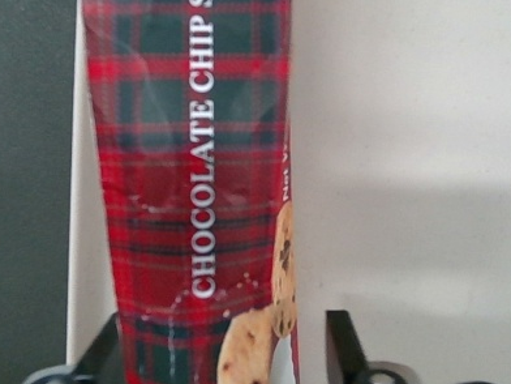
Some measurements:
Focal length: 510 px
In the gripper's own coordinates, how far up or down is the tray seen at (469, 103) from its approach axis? You'd move 7.0 cm up.
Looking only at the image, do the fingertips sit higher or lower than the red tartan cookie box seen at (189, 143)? In the image, the fingertips appear lower than the red tartan cookie box seen at (189, 143).
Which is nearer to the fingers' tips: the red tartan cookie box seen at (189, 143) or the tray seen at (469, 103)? The answer is the red tartan cookie box.
